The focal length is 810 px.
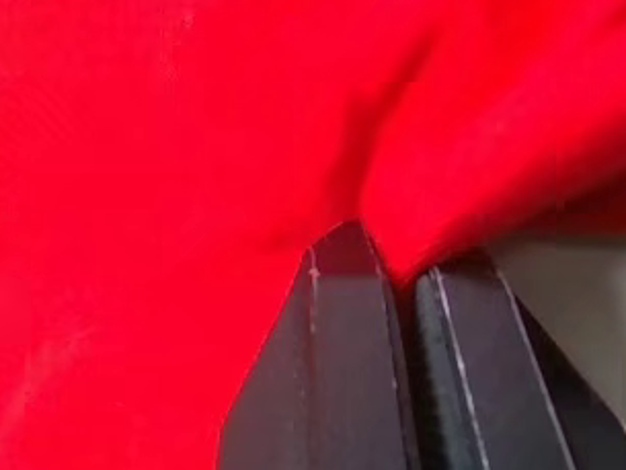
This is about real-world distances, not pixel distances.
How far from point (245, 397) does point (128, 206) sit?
46 mm

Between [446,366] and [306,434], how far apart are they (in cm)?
1.4

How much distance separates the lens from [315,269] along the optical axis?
7.7 centimetres

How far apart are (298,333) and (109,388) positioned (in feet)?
0.13

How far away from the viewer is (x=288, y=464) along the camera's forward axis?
0.06 meters

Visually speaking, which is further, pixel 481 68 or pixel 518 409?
pixel 481 68

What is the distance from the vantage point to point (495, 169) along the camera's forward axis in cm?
8.0

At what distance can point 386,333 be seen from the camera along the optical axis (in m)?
0.07

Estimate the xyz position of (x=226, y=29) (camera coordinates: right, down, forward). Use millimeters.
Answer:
(-11, -27, 106)

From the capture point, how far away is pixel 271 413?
67 mm

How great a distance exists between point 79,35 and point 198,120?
22 millimetres

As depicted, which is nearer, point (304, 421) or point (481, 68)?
point (304, 421)

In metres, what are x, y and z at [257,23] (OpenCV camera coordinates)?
(-0.007, -0.028, 0.105)

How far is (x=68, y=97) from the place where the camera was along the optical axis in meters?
0.11

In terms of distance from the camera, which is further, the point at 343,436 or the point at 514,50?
the point at 514,50

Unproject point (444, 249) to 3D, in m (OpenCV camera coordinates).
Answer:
(0.013, 0.001, 0.079)

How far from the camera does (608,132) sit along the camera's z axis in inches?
3.12

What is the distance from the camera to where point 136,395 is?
0.10m

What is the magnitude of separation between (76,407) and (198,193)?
3.1 centimetres

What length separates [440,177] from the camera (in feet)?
0.27

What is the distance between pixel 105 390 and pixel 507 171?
0.06m
